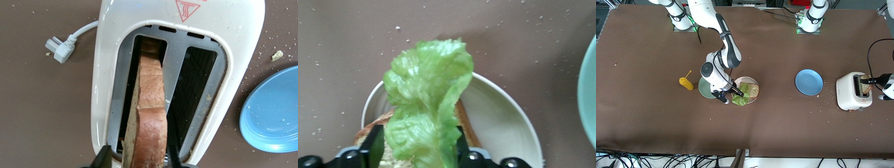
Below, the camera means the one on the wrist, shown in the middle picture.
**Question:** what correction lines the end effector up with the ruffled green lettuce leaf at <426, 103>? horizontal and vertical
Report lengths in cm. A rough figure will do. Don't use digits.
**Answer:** one centimetre right, three centimetres up

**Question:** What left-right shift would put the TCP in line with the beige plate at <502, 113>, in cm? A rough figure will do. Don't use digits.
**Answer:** eight centimetres right

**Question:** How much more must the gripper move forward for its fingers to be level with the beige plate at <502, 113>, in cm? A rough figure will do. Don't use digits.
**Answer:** four centimetres

